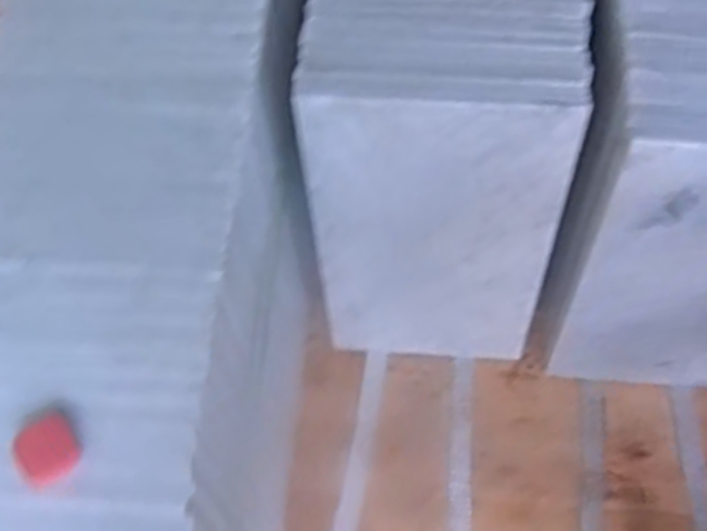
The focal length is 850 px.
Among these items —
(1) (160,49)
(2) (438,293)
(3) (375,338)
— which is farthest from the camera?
(3) (375,338)

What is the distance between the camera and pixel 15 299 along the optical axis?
79.6 centimetres

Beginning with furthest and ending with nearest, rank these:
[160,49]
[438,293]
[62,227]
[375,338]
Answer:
1. [375,338]
2. [438,293]
3. [160,49]
4. [62,227]

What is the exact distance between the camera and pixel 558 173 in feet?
3.174

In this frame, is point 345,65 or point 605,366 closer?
point 345,65

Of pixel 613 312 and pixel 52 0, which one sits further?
pixel 613 312

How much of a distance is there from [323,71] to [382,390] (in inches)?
25.51

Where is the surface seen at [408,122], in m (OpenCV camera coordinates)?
(0.058, -0.152, 0.901)

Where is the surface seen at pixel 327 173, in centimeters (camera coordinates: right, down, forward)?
(-3.0, -10.9, 100.1)

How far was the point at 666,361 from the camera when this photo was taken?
4.311 ft

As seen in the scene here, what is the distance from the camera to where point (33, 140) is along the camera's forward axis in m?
0.886

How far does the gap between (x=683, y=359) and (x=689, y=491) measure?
7.85 inches

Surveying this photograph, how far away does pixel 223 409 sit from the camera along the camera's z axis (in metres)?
0.825

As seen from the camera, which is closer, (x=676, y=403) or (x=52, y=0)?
(x=52, y=0)

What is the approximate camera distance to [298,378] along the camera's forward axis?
4.507ft

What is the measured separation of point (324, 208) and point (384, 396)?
42.6 cm

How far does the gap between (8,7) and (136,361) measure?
1.565ft

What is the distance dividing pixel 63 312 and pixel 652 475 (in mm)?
904

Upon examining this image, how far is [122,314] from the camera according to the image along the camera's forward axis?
790 mm

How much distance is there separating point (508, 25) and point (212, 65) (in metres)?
0.327

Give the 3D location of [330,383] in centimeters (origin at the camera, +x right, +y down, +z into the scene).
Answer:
(-3.7, 19.1, 137.3)

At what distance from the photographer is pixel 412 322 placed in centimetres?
134.1

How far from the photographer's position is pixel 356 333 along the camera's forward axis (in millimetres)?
1372
